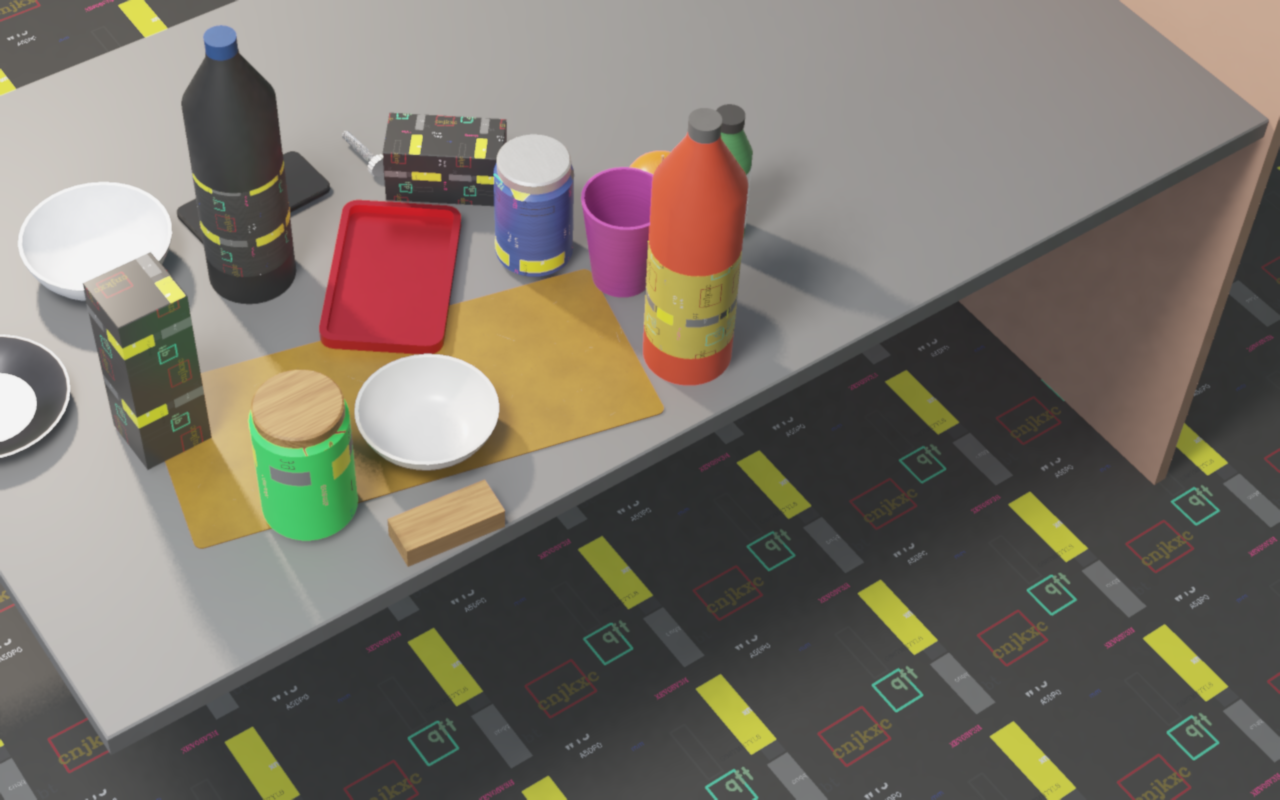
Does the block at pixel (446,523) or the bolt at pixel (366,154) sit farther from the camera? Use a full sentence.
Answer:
Of the pair the block at pixel (446,523) and the bolt at pixel (366,154), the one farther out is the bolt.
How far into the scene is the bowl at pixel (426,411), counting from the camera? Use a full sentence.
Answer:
The distance between the camera and the bowl at pixel (426,411) comes out to 2.17m.
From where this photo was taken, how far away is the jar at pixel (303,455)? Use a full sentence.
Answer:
The distance between the lens and the jar at pixel (303,455) is 1.97m.
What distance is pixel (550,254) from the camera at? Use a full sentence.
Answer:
The camera depth at pixel (550,254) is 2.26m.
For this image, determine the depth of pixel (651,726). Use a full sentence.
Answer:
The distance from the camera to pixel (651,726) is 2.70m.
